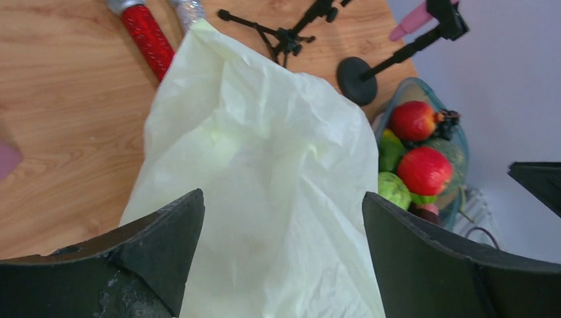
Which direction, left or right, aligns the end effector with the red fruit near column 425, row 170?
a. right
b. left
a
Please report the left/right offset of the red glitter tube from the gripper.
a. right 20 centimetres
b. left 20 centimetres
b
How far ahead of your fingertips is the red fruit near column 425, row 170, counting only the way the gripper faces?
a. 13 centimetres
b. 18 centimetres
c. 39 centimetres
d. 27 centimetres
b
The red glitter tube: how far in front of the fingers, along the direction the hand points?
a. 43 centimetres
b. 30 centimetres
b
